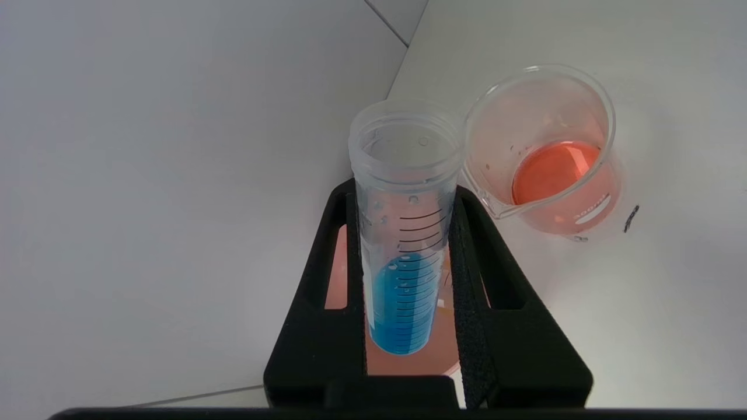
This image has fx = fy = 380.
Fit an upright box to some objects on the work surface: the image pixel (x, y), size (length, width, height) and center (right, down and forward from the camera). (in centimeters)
1. clear beaker: [540, 141], [7.4, 7.4, 10.5], [11.4, -3.0, 24.4] cm

